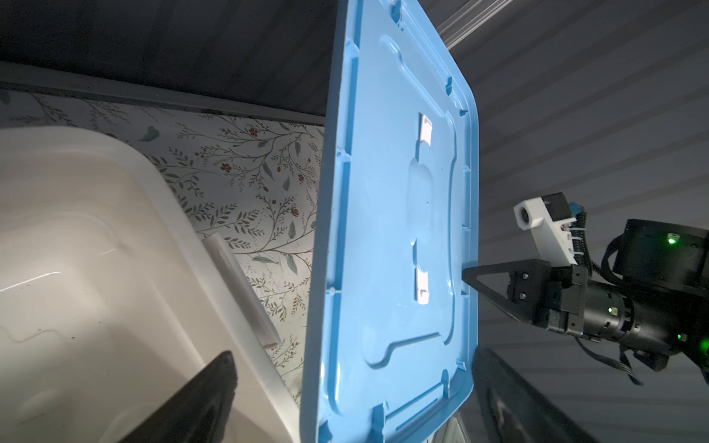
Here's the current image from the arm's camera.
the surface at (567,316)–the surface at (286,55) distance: 48.5 centimetres
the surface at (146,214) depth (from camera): 14.5 centimetres
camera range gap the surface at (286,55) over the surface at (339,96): 24.3 centimetres
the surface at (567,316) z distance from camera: 24.1 centimetres
